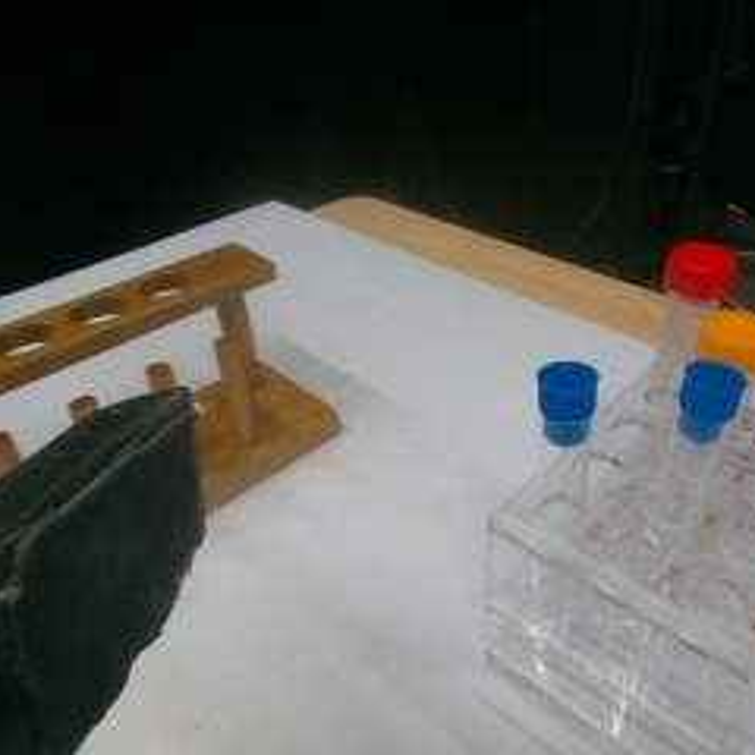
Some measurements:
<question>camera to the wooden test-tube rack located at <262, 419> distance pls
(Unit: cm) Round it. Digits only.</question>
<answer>33</answer>
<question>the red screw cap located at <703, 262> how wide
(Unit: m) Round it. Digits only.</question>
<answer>0.02</answer>
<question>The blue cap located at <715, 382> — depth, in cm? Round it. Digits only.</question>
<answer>18</answer>
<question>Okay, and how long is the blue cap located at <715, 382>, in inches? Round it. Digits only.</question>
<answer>1</answer>
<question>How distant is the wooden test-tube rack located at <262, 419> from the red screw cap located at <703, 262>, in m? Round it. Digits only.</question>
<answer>0.22</answer>
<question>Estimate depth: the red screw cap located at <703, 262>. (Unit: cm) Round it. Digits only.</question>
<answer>21</answer>
